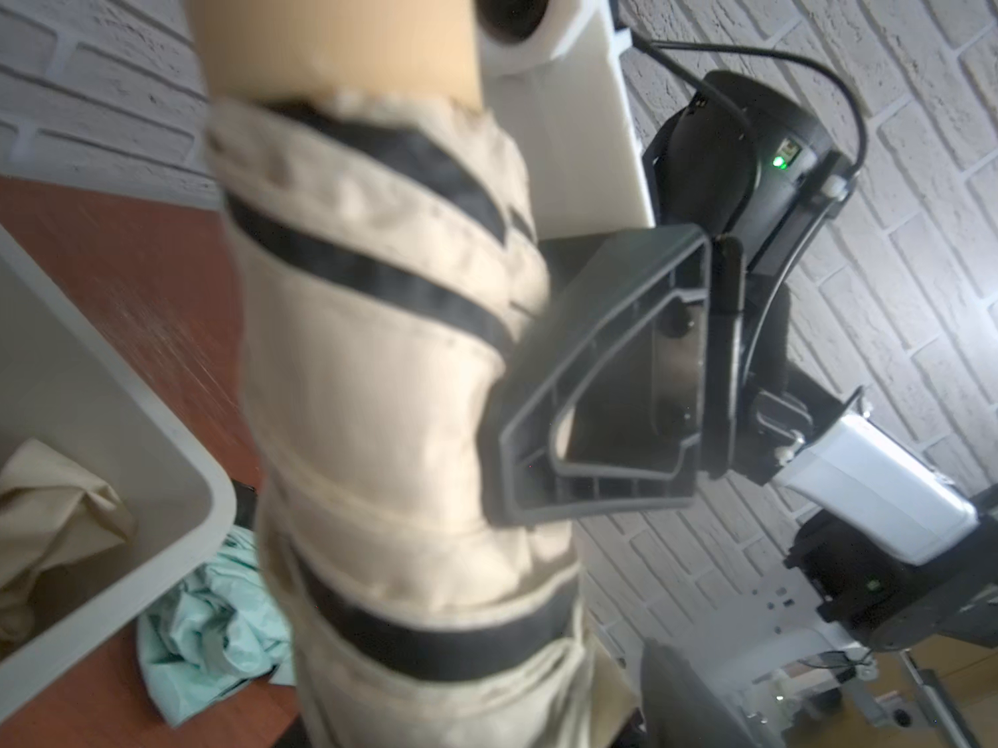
How far must the jaws travel forward to reach the level of the blue fabric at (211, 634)? Measure in centimeters. Leave out the unit.
11.8
Should the end effector go left or right so it's aligned with the blue fabric?
left
